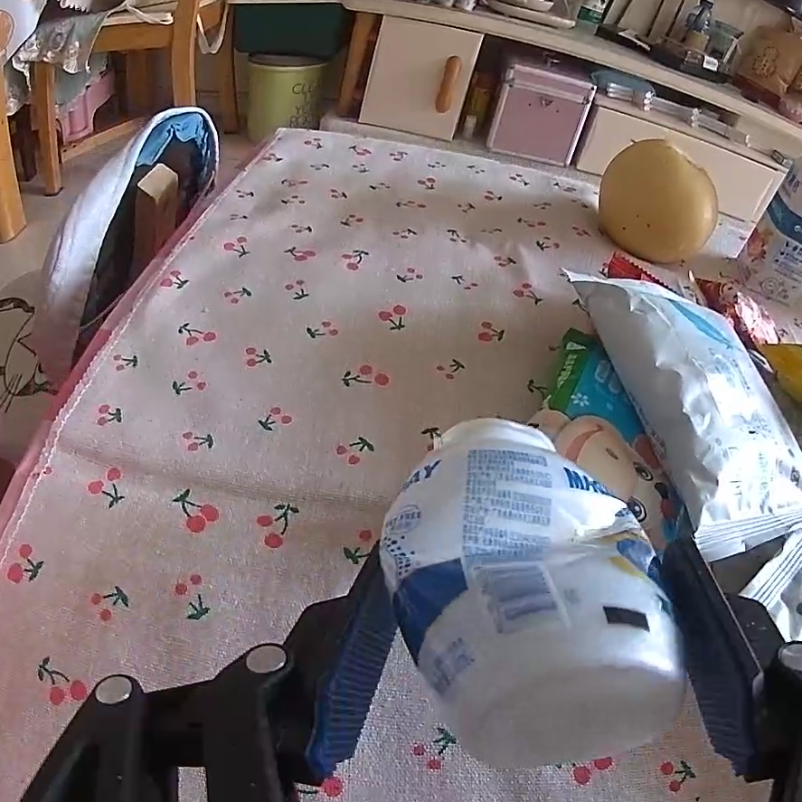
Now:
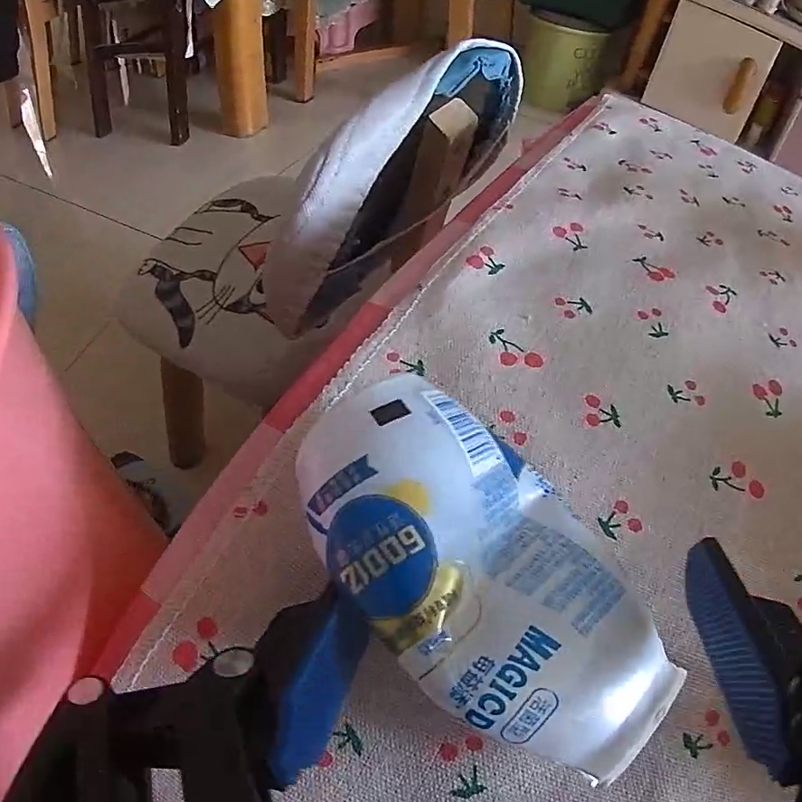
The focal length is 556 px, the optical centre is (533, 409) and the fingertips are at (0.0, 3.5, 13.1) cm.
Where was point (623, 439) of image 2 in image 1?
[274, 370]
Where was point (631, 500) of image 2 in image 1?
[282, 405]
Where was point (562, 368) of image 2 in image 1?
[229, 336]
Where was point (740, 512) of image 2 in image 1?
[369, 397]
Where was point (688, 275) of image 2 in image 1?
[329, 250]
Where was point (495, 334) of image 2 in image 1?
[182, 327]
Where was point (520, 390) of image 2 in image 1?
[200, 357]
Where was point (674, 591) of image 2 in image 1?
[320, 456]
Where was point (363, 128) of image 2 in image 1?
[86, 206]
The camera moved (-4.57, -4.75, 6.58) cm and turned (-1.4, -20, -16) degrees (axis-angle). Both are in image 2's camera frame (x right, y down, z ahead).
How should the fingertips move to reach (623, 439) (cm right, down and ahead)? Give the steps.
Match in image 1: (274, 370)
Lens distortion: too large to triangulate
Depth by eye ≈ 16.1 cm
Right of the camera = (x − centre x) × depth / focal length = (623 − 533) × 16.1 / 556 = 2.6 cm
Down from the camera = (y − centre y) × depth / focal length = (439 − 409) × 16.1 / 556 = 0.9 cm
From the fingertips = (right, down, depth) − fingertips = (2.6, 0.9, 16.1) − (0.0, 3.5, 13.1) = (2.6, -2.6, 3.0) cm
Between the fingers? no
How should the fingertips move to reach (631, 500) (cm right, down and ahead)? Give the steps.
Match in image 1: (282, 405)
Lens distortion: noticeable, but triangulation still works here
Without the rotation = (282, 405) rotated by (1.4, 20, 16) degrees = (500, 355)
Shift in y = 355 − 500 = -145 px
Pixels from centre = 355 − 409 = -54 px
Depth = (focal length × move down − pixels from centre × move ahead) / shift = (556 × (-4.75) − (-54) × 6.58) / (-145) = (-2641 − (-355.32)) / (-145) = -2285.68 / (-145) = 15.8 cm
Right of the camera = (x − centre x) × depth / focal length = (631 − 533) × 15.8 / 556 = 2.8 cm
Down from the camera = (y − centre y) × depth / focal length = (500 − 409) × 15.8 / 556 = 2.6 cm
From the fingertips = (right, down, depth) − fingertips = (2.8, 2.6, 15.8) − (0.0, 3.5, 13.1) = (2.8, -0.9, 2.7) cm
Between the fingers? no
